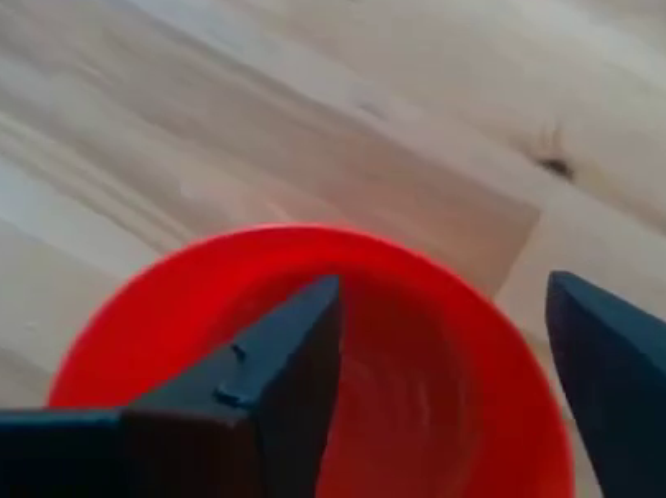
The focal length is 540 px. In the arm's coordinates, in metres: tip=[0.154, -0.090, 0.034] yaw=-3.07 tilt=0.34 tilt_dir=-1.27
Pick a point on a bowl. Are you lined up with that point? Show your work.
Bowl: at (408, 383)
Going straight down, the gripper lands at: (451, 262)
Error right in the picture ≈ -0.013 m
Error up in the picture ≈ -0.035 m
Picture right, in the arm's axes = (cos(yaw), sin(yaw)) = (cos(-3.07), sin(-3.07)) = (-0.997, -0.072)
Picture up, in the arm's axes = (-sin(yaw), cos(yaw)) = (0.072, -0.997)
Move = error right × picture right + error up × picture up = -0.013 × (-0.997, -0.072) + (-0.035) × (0.072, -0.997) = (0.010, 0.036) m
New position = tip + move = (0.154, -0.090) + (0.010, 0.036) = (0.164, -0.054) m
Length of the move = √(0.010² + 0.036²) = 0.037 m
Lined up (within 0.02 m)? 0.037 ≥ 0.02, so no
